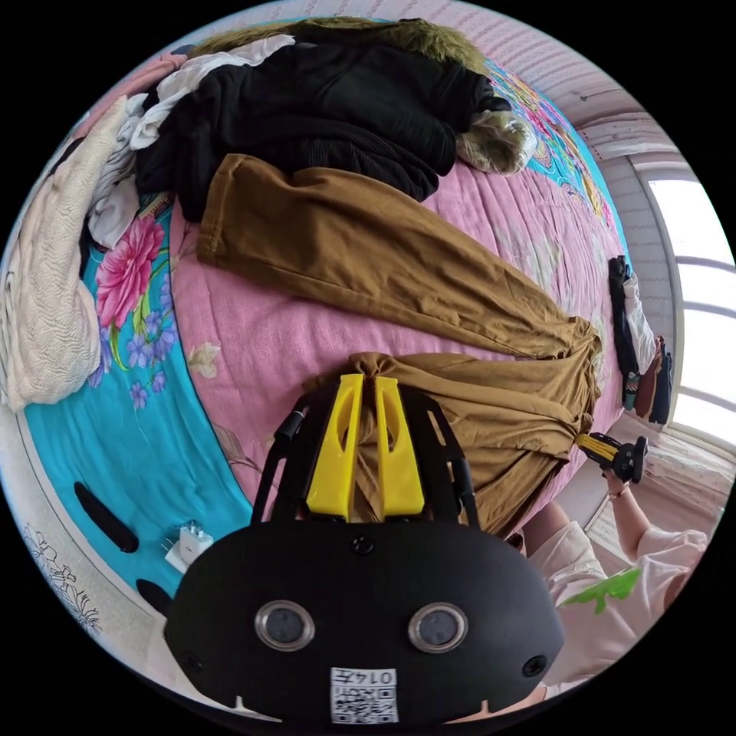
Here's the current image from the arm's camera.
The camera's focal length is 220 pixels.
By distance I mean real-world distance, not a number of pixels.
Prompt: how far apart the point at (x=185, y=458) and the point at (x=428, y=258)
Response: about 32.6 centimeters

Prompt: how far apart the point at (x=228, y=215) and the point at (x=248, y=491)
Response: about 26.8 centimeters

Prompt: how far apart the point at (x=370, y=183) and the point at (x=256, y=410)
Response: about 21.5 centimeters

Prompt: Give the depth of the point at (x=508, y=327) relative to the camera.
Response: about 23.5 centimeters

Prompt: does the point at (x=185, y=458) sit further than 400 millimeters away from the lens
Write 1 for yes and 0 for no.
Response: 0

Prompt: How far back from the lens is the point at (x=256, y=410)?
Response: about 18.4 centimeters

